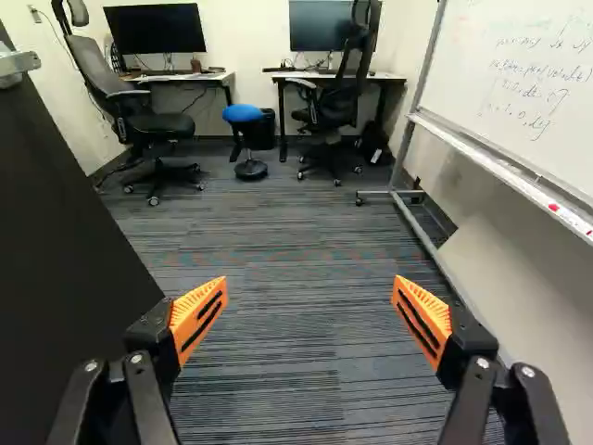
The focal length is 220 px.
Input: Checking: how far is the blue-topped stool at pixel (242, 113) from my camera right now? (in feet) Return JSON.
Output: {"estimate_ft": 6}
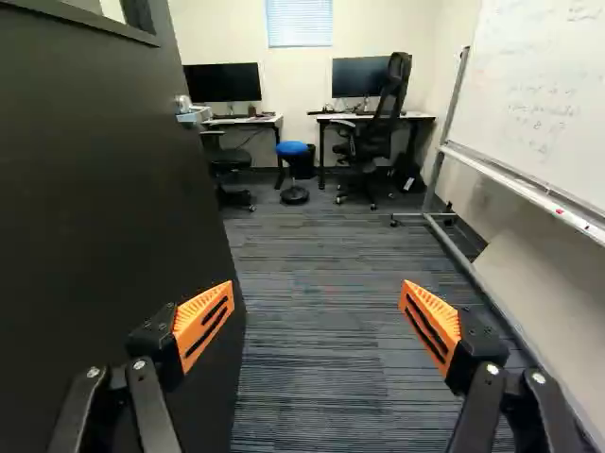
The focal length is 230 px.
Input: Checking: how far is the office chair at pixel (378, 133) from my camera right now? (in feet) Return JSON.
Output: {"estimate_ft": 7}
